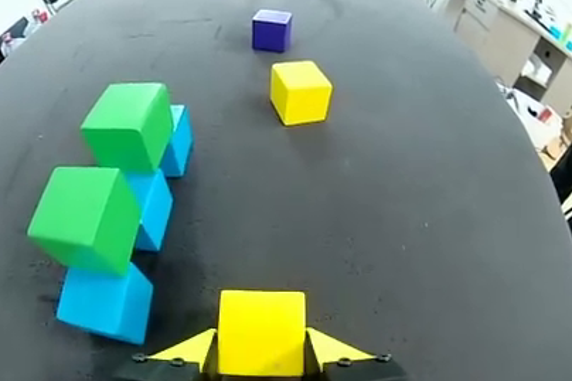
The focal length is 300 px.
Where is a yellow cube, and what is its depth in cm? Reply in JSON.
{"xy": [261, 323], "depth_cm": 10.2}
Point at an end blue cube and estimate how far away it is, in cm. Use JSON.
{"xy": [269, 23], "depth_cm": 21.3}
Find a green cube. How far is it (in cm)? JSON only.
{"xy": [128, 128], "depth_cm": 10.3}
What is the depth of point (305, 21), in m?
0.279
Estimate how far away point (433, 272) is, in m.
0.142
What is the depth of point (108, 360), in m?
0.115
